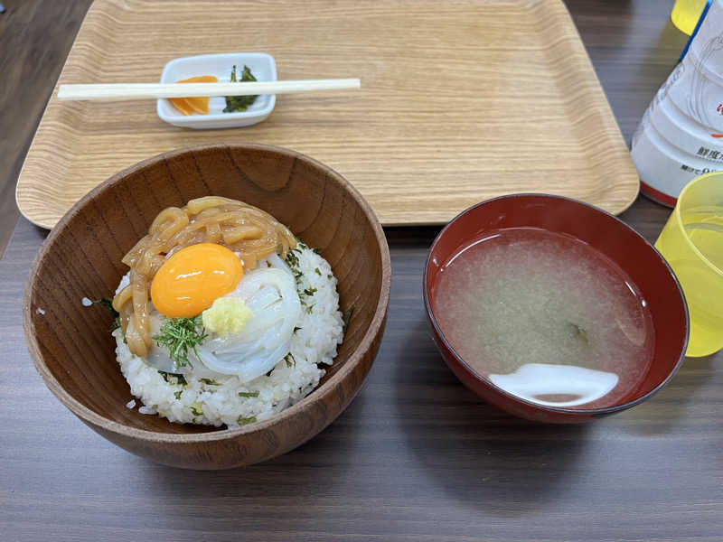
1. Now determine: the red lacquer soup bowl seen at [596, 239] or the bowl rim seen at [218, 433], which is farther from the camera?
the red lacquer soup bowl
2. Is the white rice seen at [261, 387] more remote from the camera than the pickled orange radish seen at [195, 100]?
nope
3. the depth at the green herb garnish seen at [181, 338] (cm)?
30.9 cm
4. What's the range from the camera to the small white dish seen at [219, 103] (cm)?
47.1 cm
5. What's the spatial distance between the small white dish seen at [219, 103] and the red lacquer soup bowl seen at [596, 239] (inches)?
10.1 in
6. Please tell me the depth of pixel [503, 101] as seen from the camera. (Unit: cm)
48.2 cm
